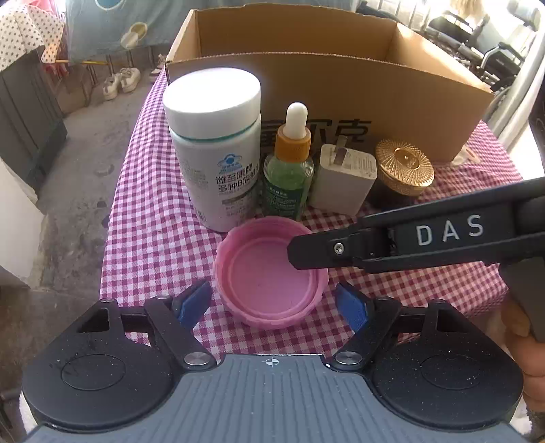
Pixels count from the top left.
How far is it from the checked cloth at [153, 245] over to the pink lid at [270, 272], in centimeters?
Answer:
9.0
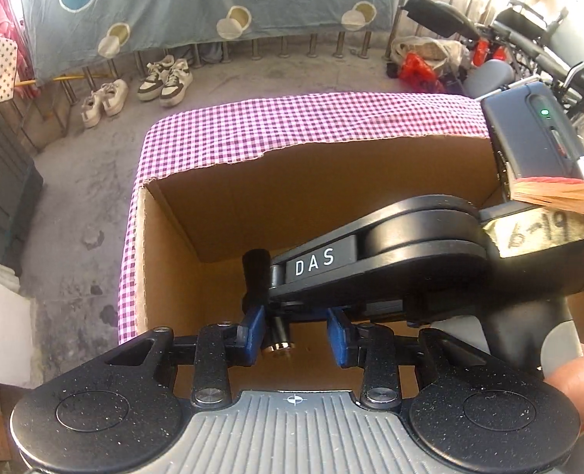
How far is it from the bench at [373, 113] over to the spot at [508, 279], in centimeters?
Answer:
31.9
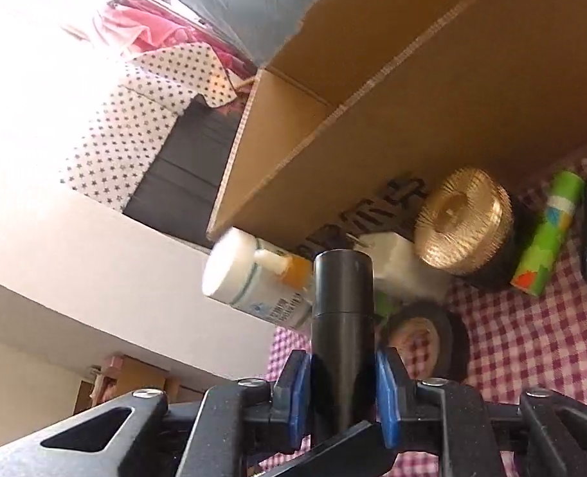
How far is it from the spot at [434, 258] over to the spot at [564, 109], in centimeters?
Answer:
9.8
